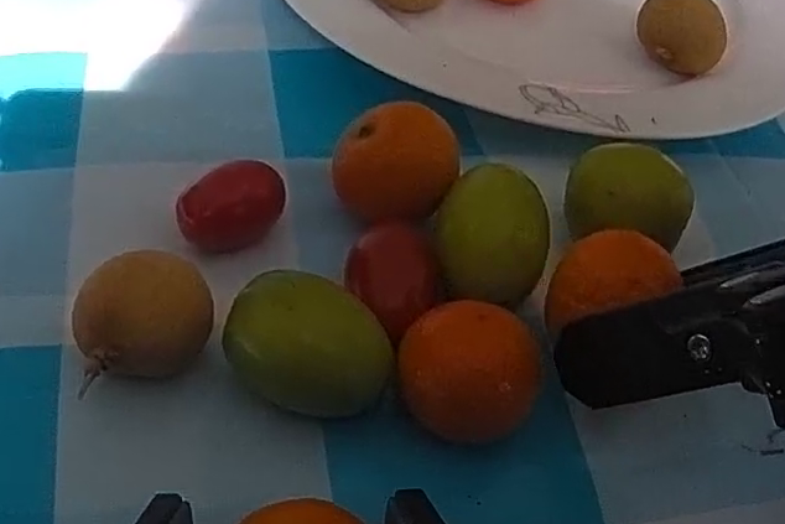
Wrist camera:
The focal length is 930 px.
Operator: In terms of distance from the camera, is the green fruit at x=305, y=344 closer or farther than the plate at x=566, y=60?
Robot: Closer.
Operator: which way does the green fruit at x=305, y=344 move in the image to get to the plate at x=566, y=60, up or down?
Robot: Up.
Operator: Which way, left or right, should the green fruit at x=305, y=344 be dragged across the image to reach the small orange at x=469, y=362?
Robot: Right.
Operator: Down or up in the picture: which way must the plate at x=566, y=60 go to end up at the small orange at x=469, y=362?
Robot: Down.
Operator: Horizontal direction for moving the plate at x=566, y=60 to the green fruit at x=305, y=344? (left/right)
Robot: Left.
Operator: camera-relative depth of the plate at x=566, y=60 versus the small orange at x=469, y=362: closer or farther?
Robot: Farther.
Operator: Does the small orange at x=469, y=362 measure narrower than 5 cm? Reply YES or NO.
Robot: YES.
